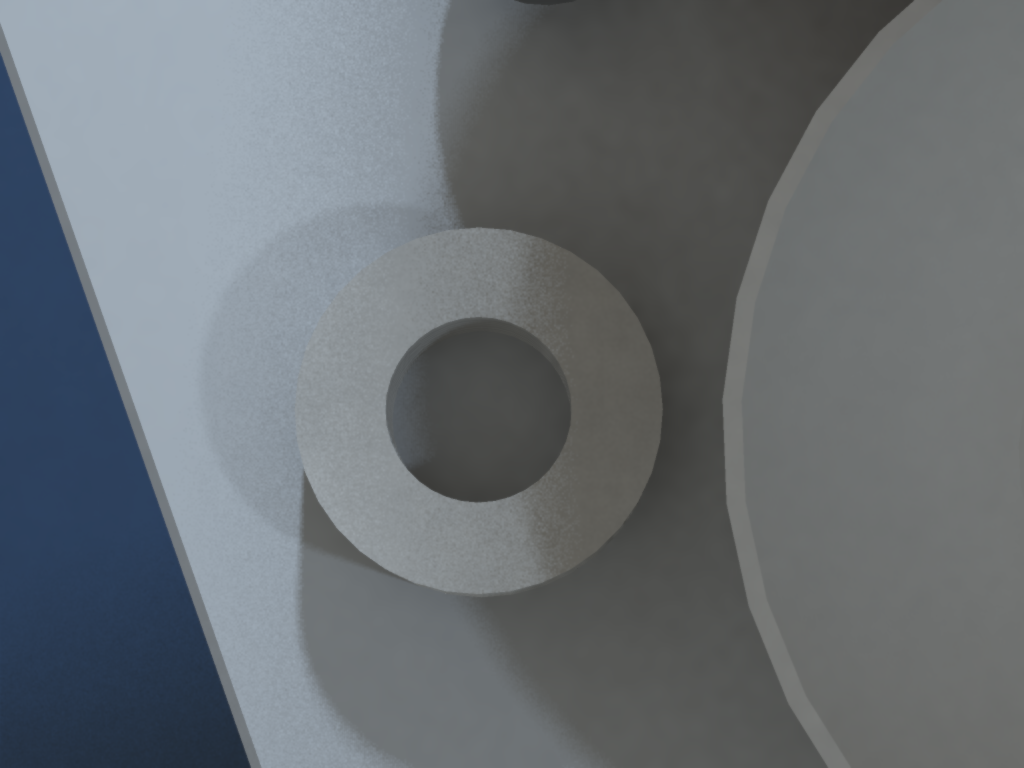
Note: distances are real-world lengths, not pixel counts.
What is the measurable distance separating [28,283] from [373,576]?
3.173 ft

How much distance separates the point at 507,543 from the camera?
45.2 centimetres

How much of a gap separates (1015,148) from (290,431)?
137mm

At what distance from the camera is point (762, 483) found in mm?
426

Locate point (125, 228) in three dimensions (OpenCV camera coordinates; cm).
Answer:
(-7.0, -2.8, 47.9)

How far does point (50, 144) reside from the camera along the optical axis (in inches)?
18.94

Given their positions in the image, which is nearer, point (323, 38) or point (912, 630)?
point (912, 630)

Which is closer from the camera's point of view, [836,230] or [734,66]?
[836,230]

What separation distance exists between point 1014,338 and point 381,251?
0.11 m

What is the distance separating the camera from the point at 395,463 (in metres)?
0.45

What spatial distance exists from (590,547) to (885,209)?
0.08 m

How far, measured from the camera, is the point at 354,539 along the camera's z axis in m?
0.45

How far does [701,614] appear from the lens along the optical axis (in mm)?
469

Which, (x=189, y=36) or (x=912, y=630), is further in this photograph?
(x=189, y=36)

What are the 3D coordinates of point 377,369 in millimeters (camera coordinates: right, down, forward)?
(-23, -2, 456)

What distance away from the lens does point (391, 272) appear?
45.8cm

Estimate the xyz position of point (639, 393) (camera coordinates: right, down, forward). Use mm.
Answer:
(22, 2, 455)

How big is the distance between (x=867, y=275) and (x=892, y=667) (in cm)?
6.6

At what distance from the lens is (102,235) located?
479 mm

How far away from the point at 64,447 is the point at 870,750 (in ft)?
3.33

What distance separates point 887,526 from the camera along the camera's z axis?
45.5 centimetres
